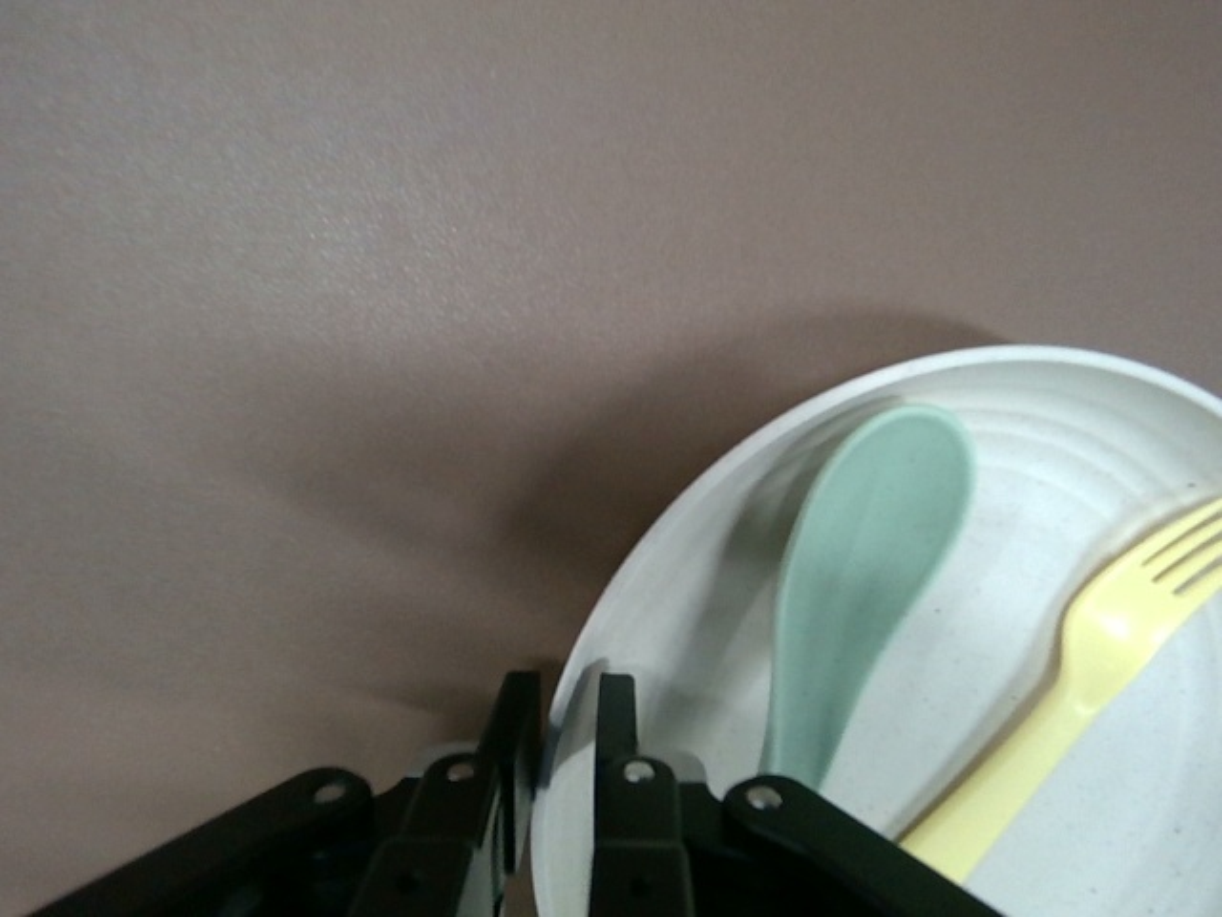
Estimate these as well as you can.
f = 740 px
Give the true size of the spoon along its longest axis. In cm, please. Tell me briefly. Around 7.6 centimetres long.
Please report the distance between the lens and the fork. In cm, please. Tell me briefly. It's roughly 16.9 centimetres from the lens.
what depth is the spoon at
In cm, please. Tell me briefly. Looks like 15.7 centimetres.
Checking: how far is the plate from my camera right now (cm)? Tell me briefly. Maybe 16.0 centimetres.
